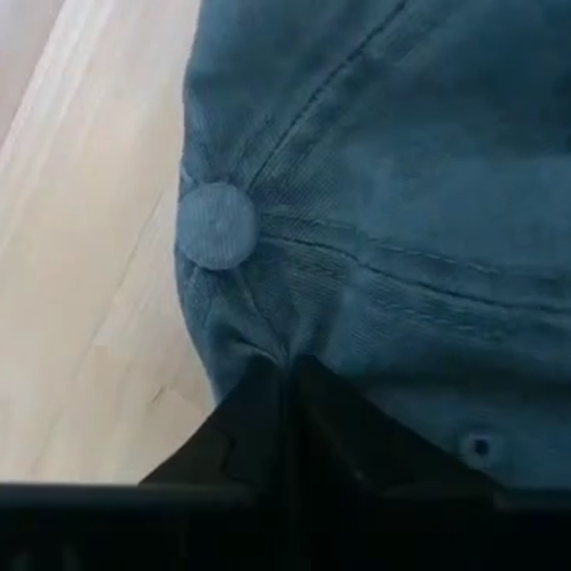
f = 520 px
What depth does the camera see the top button at?
Answer: 10.8 cm
Across, is the top button bigger than 2.8 cm?
Answer: no
What's the distance between the crown cloth at (265, 352) and the top button at (218, 226)?
Answer: 2.8 cm
